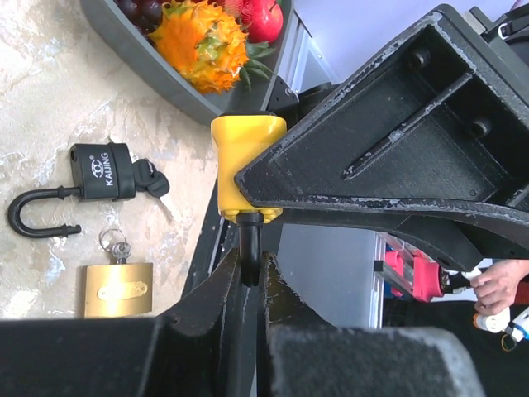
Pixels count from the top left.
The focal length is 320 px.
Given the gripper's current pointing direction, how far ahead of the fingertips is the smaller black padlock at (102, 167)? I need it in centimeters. 14.1cm
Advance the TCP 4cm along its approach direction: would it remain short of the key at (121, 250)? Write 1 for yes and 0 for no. 1
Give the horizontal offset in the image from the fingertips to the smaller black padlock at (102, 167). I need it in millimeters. left by 146mm
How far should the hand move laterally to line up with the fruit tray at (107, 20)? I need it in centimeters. left by 14.3cm
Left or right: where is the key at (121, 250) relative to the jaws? left
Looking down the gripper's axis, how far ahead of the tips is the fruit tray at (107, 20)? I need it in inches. 9.8in
